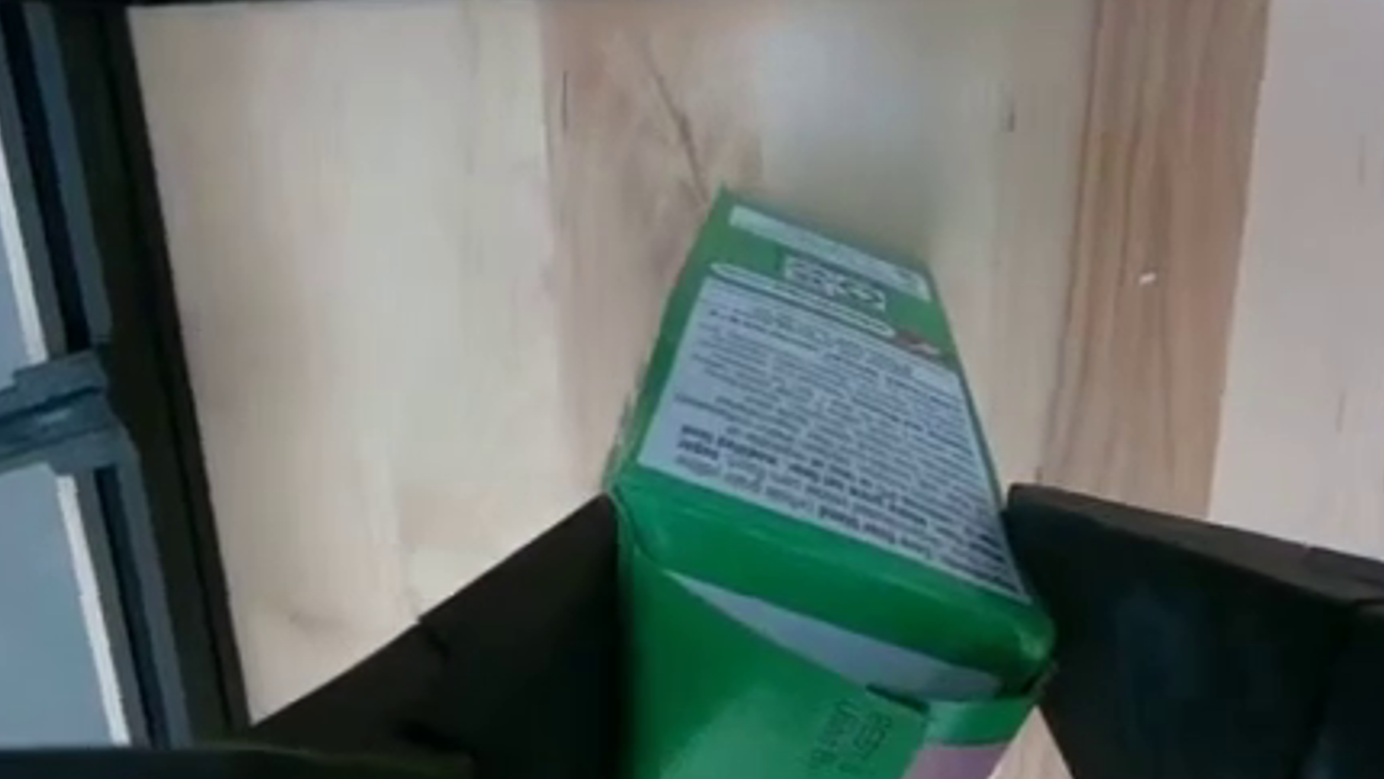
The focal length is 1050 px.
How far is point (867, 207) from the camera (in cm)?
20.2
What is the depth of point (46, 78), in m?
0.22
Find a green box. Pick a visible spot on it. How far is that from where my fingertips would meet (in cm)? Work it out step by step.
Where the fingertips would meet: pixel (818, 543), depth ~ 11.0 cm
Green box: pixel (835, 622), depth ~ 8.8 cm
Ahead = object depth - fingertip depth = 8.8 - 11.0 = -2.2 cm
Right of the fingertips ~ 0.0 cm
Down from the fingertips ~ 0.3 cm
Distance = sqrt(ahead**2 + right**2 + down**2) = sqrt((-2.2)**2 + 0.0**2 + 0.3**2) = 2.2 cm
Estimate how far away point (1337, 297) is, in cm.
18.5
